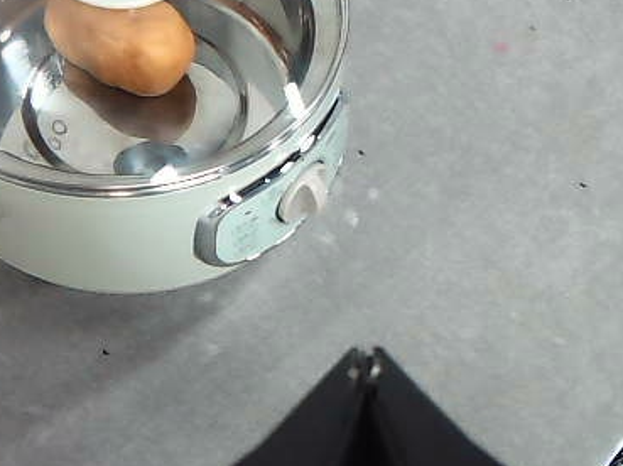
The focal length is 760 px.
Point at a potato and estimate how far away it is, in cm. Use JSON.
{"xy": [120, 43], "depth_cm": 43.4}
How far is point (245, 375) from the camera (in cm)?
46.2
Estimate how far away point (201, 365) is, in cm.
46.1
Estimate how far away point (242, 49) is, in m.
0.506
